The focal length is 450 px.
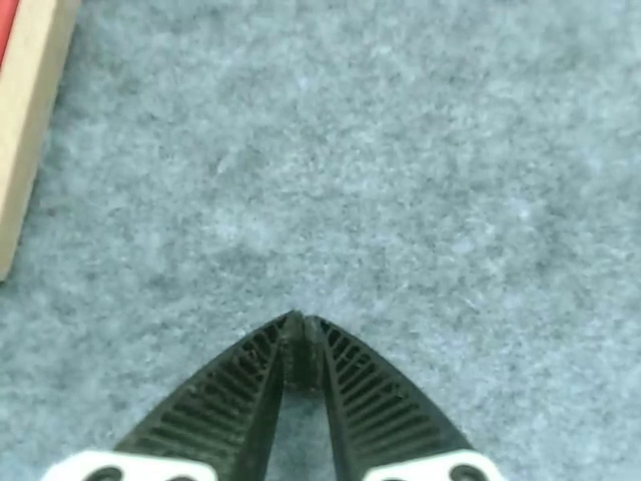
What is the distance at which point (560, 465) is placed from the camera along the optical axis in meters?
0.116

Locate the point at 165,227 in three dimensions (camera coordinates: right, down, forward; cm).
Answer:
(-4.4, -0.4, 11.9)

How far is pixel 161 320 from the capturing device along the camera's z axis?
0.389 ft

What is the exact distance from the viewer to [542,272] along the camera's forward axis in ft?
0.381

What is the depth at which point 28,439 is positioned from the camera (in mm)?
119

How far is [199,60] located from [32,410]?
0.102 m

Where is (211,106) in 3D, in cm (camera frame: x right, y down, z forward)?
(-3.2, -3.6, 12.0)

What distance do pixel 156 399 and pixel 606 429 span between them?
0.381 ft

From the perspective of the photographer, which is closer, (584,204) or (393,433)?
(393,433)

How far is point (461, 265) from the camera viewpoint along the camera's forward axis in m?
0.117

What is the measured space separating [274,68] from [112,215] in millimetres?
58

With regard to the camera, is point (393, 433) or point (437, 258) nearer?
point (393, 433)

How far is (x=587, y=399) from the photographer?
116mm

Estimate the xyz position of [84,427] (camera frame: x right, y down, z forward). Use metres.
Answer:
(-0.065, 0.049, 0.119)

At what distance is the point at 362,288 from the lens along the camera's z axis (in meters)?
0.118

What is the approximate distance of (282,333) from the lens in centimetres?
10.8

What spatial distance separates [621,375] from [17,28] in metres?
0.177

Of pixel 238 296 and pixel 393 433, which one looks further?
pixel 238 296

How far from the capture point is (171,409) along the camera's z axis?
0.283 feet

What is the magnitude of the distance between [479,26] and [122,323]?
121mm

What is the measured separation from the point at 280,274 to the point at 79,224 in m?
0.055
